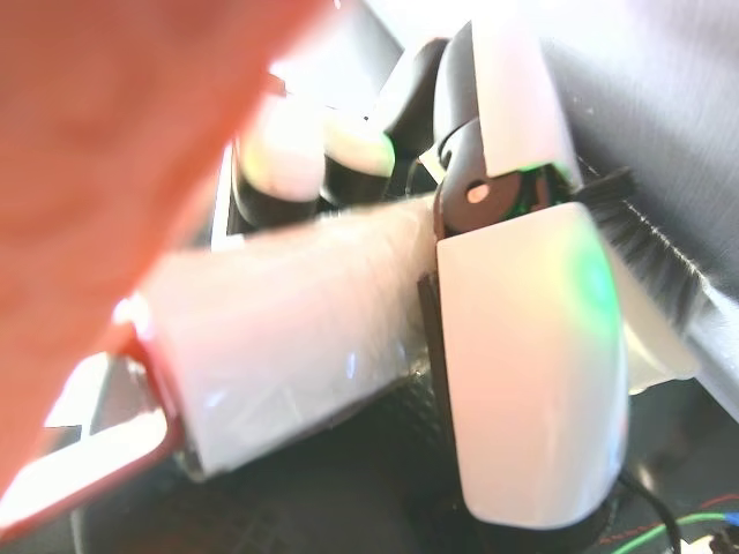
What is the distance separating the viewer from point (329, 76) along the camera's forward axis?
473mm

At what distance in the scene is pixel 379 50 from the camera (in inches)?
18.29

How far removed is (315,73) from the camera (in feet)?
1.552
